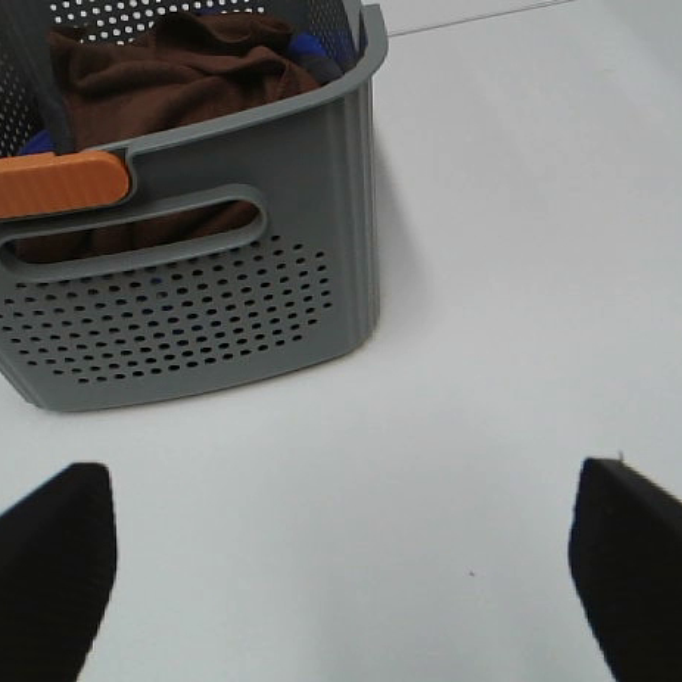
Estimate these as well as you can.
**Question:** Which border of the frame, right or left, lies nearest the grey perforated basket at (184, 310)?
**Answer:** left

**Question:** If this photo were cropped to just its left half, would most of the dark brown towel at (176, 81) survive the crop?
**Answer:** yes

